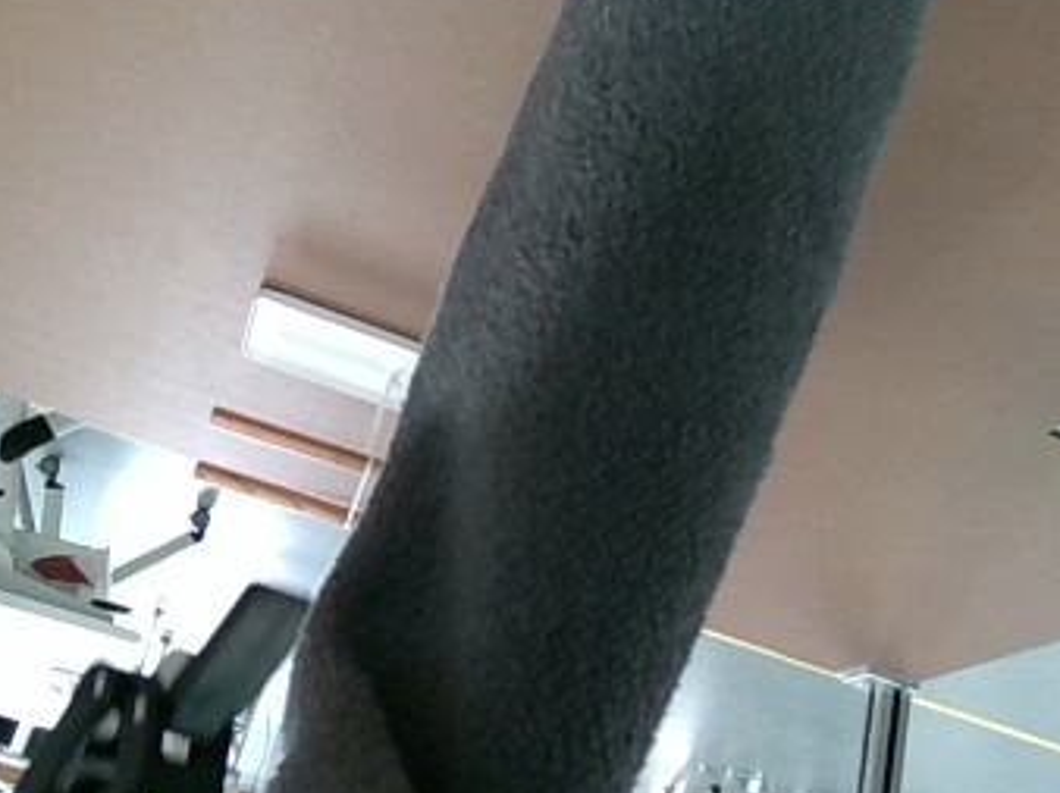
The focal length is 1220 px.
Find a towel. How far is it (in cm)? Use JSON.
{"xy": [509, 612], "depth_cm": 16.0}
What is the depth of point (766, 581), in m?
1.19
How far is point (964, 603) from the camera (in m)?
1.12
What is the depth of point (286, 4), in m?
0.63
